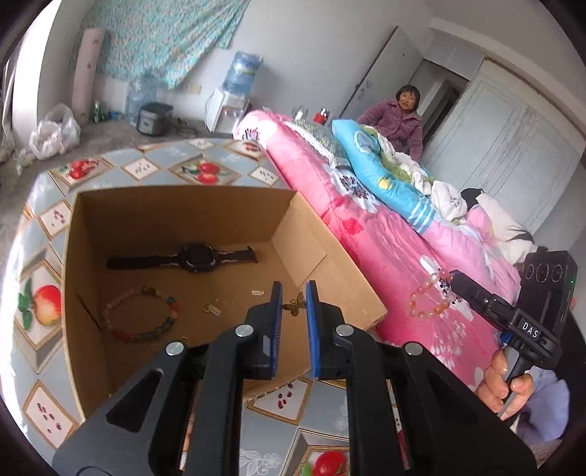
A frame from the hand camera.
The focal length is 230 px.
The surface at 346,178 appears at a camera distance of seventy-four centimetres.
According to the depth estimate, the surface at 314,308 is nine centimetres from the camera.
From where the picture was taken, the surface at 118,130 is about one hundred sixteen centimetres away.
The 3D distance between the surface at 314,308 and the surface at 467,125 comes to three hundred centimetres.
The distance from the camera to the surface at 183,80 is one hundred forty-one centimetres.
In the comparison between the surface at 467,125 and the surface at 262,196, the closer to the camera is the surface at 262,196.
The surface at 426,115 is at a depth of two hundred seventy-one centimetres.
